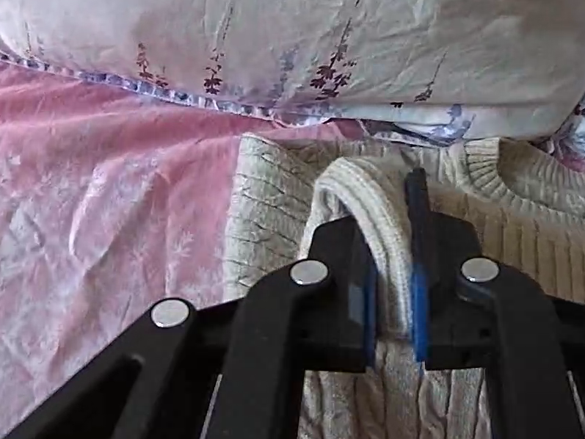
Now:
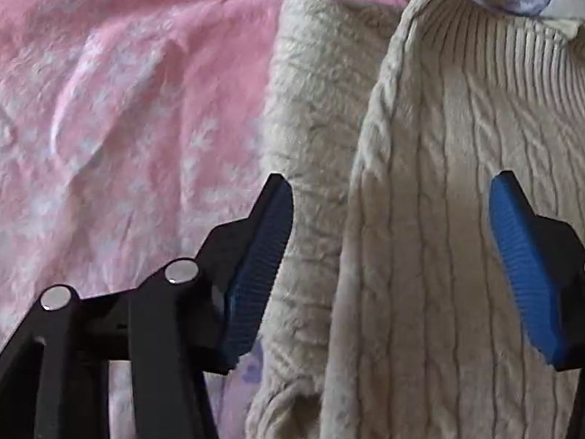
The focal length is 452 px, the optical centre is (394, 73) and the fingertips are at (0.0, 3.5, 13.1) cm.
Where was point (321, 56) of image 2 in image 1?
[265, 188]
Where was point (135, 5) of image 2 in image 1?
[129, 145]
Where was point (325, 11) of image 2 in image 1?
[268, 153]
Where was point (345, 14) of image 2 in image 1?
[285, 154]
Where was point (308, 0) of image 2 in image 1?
[256, 145]
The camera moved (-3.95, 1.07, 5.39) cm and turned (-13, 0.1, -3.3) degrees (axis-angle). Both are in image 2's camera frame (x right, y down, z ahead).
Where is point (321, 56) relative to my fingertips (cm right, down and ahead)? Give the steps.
In image 1: (265, 188)
Lens distortion: too large to triangulate
Estimated depth ~ 17.2 cm
Right of the camera = (x - centre x) * depth / focal length = (321 - 394) * 17.2 / 452 = -2.8 cm
Down from the camera = (y - centre y) * depth / focal length = (56 - 73) * 17.2 / 452 = -0.6 cm
From the fingertips = (right, down, depth) - fingertips = (-2.8, -0.6, 17.2) - (0.0, 3.5, 13.1) = (-2.8, -4.1, 4.1) cm
Between the fingers? no
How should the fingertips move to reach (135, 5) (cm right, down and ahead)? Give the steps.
In image 1: (129, 145)
Lens distortion: too large to triangulate
Estimated depth ~ 17.6 cm
Right of the camera ~ -11.5 cm
Down from the camera ~ -3.0 cm
From the fingertips = (right, down, depth) - fingertips = (-11.5, -3.0, 17.6) - (0.0, 3.5, 13.1) = (-11.5, -6.5, 4.5) cm
Between the fingers? no
